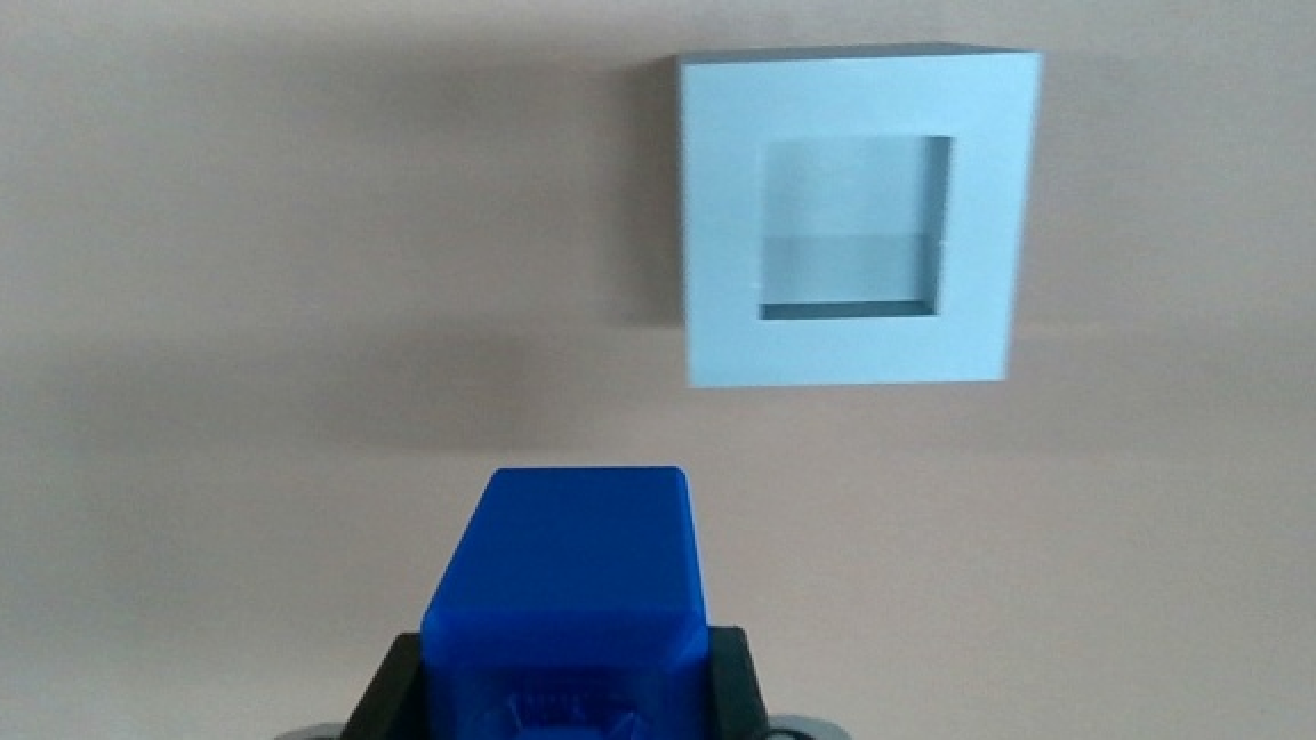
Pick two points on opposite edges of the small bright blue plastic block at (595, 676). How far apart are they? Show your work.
Physical size ≈ 4.3 cm
Opposite edges: (426, 676), (707, 676)
Apparent size = 707 - 426 = 281 px
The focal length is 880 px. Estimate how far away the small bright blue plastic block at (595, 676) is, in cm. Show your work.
Depth = focal length × physical size / apparent size = 880 × 4.3 / 281 = 13.5 cm
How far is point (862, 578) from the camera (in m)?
0.359
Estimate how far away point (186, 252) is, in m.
0.323
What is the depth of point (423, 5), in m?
0.293
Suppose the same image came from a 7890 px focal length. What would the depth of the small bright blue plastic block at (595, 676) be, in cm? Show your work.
Depth = focal length × physical size / apparent size = 7890 × 4.3 / 281 = 120.7 cm
